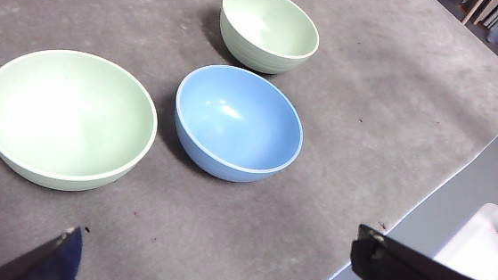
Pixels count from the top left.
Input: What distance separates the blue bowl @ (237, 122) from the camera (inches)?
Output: 18 inches.
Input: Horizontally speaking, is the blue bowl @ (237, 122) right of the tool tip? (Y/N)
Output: Y.
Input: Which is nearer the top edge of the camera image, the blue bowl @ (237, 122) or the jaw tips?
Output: The blue bowl @ (237, 122) is closer to the top edge than the jaw tips.
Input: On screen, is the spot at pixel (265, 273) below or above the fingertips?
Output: In the image, the spot at pixel (265, 273) is below the fingertips.
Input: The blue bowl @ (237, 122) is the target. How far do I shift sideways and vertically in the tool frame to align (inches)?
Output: Right 1 inch and down 2 inches.
